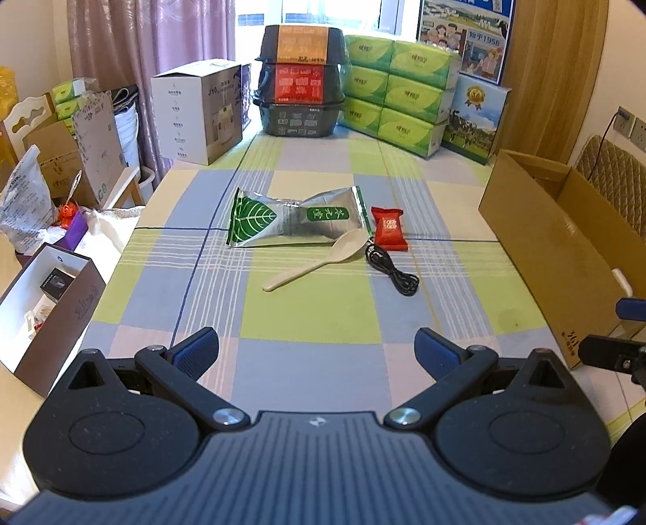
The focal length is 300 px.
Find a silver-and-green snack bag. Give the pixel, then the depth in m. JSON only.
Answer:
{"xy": [297, 217], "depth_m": 0.385}

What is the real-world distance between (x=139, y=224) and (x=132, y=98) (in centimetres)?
119.5

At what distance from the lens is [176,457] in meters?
0.043

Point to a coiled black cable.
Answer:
[393,268]

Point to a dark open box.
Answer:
[53, 299]

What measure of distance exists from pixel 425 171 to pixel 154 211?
516mm

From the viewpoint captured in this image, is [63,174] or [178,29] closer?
[63,174]

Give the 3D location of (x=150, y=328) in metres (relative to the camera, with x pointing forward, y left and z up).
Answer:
(0.286, 0.182, -0.078)

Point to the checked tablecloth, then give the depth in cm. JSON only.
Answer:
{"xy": [311, 315], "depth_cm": 32.1}

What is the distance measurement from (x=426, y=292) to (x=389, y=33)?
1.667 metres

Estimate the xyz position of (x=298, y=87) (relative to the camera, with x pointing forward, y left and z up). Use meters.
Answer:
(0.554, 0.038, 0.349)

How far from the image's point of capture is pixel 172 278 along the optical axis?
0.340 m

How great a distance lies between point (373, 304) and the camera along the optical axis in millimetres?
336

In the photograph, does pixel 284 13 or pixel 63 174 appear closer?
pixel 63 174

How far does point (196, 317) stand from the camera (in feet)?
0.999

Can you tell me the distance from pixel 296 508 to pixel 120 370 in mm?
76

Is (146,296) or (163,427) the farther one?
(146,296)

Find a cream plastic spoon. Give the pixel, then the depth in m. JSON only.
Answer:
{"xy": [348, 246], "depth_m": 0.392}

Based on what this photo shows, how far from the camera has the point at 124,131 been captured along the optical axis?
3.724 ft

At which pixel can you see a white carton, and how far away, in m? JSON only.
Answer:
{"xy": [198, 108], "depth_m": 0.452}

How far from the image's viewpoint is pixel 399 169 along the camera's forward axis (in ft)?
1.888

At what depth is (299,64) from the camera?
1.722 ft

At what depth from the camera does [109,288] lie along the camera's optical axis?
31.6 centimetres
